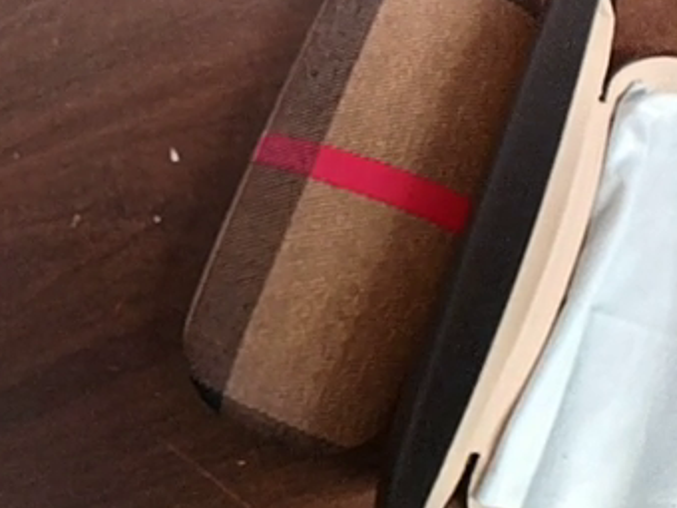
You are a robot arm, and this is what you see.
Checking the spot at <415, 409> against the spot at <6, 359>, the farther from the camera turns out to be the spot at <6, 359>.
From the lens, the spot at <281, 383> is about 162 mm away.
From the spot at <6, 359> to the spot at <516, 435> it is 162 mm.
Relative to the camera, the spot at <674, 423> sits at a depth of 165 mm.
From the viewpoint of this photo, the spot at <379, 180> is 164 mm away.
